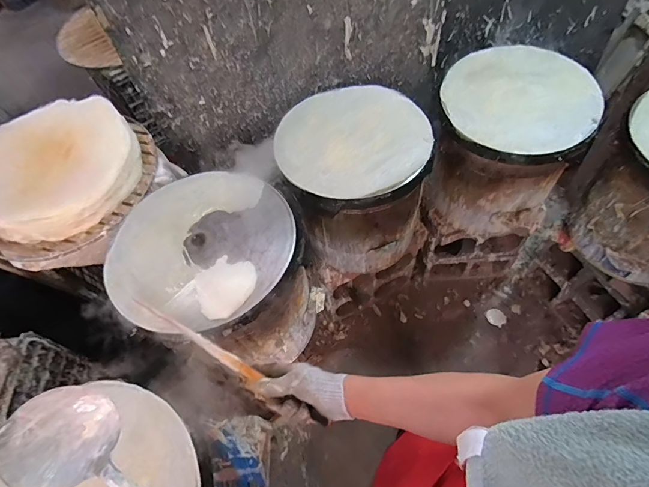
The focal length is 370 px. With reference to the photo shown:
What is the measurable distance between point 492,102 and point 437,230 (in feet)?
1.638

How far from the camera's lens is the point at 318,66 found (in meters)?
1.116

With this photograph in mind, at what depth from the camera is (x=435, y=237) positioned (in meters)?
1.409

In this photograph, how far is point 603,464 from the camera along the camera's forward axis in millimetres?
178

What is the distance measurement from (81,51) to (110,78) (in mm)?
233

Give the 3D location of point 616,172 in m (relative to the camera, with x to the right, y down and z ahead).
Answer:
(0.806, -0.196, 0.986)

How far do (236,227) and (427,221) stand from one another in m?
0.867

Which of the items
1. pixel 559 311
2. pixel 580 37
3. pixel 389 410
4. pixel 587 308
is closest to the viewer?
pixel 389 410

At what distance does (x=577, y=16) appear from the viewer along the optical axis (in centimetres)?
121.1

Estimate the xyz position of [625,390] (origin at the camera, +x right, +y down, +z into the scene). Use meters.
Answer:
(0.177, 0.086, 0.203)

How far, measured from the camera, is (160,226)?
82.3 centimetres

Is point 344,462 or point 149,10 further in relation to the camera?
point 344,462

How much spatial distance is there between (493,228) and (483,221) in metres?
0.050

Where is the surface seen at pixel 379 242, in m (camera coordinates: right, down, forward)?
(0.158, -0.001, 1.050)

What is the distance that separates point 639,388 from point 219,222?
0.739 meters

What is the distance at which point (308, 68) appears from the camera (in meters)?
1.111

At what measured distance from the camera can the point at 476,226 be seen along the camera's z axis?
1225 millimetres

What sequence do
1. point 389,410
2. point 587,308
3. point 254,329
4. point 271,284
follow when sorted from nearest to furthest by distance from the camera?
point 389,410 < point 271,284 < point 254,329 < point 587,308

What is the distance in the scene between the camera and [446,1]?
1.100 meters

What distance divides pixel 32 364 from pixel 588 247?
1565mm

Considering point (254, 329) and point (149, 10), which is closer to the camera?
point (254, 329)

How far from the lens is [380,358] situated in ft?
5.404

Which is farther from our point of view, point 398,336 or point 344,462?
point 398,336
